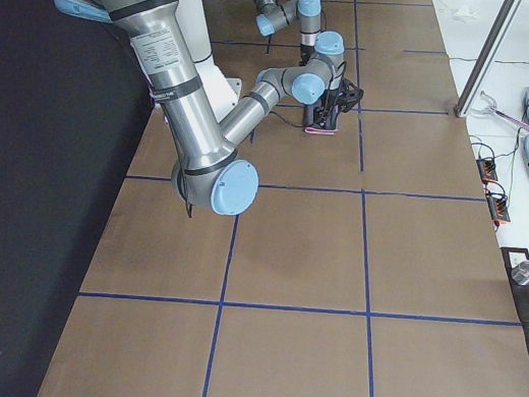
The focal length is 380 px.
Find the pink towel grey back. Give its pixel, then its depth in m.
(325, 131), 1.394 m
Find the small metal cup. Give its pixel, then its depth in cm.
(524, 273), 108.0 cm
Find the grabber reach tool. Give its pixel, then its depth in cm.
(489, 104), 162.7 cm
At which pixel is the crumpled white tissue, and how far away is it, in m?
(463, 14), 2.036 m
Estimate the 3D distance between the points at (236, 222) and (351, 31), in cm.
115.0
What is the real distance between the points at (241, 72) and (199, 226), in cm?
75.4
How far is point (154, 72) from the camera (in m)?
0.648
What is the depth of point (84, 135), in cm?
116.4
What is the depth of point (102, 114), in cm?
125.0
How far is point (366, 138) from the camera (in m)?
1.374
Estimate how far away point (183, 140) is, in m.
0.720
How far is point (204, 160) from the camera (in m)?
0.727
